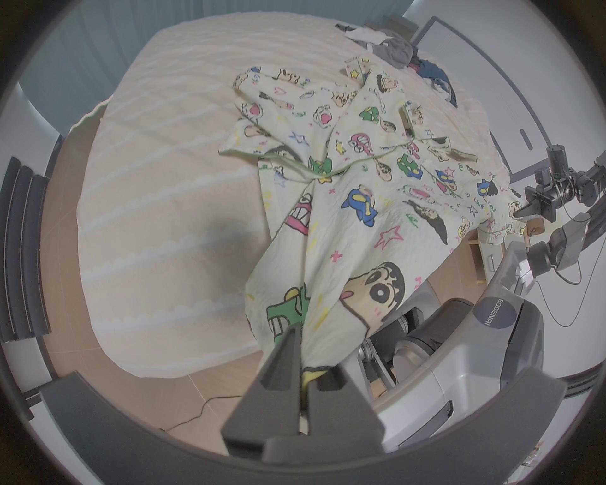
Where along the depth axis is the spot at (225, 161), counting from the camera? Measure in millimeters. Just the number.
194

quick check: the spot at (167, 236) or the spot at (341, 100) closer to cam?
spot at (167, 236)

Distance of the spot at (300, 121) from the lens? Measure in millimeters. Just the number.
208

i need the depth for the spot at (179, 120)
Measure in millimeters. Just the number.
193

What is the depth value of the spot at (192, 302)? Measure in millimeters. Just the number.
159

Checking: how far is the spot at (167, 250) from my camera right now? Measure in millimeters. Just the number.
161

